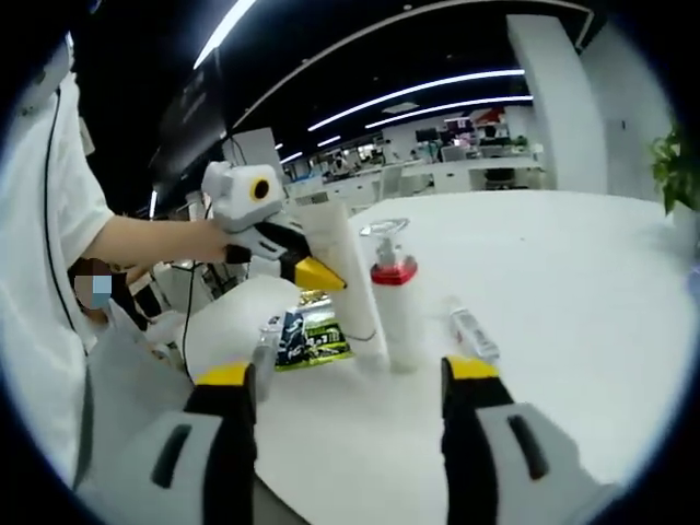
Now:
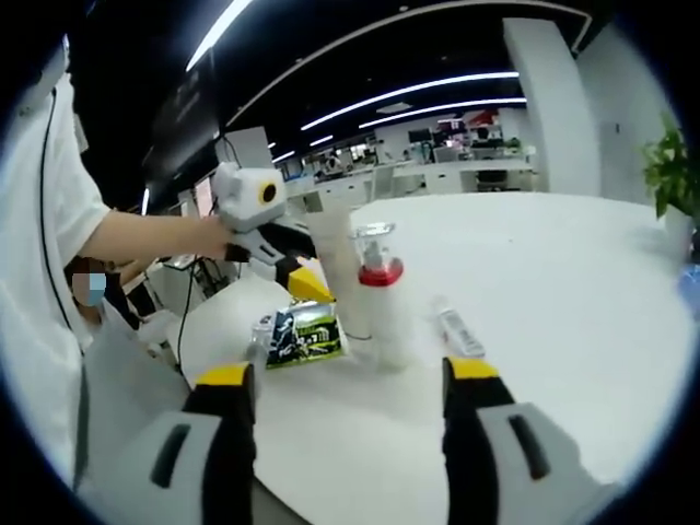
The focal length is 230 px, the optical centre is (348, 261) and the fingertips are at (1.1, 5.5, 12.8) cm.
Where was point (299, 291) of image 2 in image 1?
[306, 283]
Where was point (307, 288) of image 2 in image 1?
[317, 279]
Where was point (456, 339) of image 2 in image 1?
[470, 339]
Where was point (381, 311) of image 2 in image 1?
[393, 310]
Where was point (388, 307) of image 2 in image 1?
[401, 307]
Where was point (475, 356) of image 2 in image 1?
[488, 356]
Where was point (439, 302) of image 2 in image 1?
[451, 301]
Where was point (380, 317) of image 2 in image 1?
[391, 317]
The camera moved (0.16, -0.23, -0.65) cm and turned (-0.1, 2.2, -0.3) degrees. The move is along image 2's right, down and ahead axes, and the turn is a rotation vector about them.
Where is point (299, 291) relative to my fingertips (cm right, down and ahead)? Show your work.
Match in image 1: (306, 283)
Lens distortion: small
Without the rotation = (306, 283) rotated by (0.1, -2.2, 0.3) degrees = (297, 283)
Shift in y = 283 − 291 = -8 px, too small to triangulate
Depth ≈ 23.5 cm
Right of the camera ≈ -5.1 cm
Down from the camera ≈ 3.2 cm
Offset = (right, down, depth) − fingertips = (-5.1, 3.2, 23.5) − (1.1, 5.5, 12.8) = (-6.2, -2.3, 10.7) cm
Would the fingertips close on that exact spot? no
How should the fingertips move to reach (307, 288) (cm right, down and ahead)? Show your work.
Match in image 1: (317, 279)
Lens distortion: small
Without the rotation = (317, 279) rotated by (0.1, -2.2, 0.3) degrees = (308, 279)
Shift in y = 279 − 288 = -9 px, too small to triangulate
Depth ≈ 23.0 cm
Right of the camera = (x − centre x) × depth / focal length = (307 − 348) × 23.0 / 230 = -4.1 cm
Down from the camera = (y − centre y) × depth / focal length = (288 − 261) × 23.0 / 230 = 2.7 cm
Offset = (right, down, depth) − fingertips = (-4.1, 2.7, 23.0) − (1.1, 5.5, 12.8) = (-5.2, -2.8, 10.2) cm
Would the fingertips close on that exact spot? no
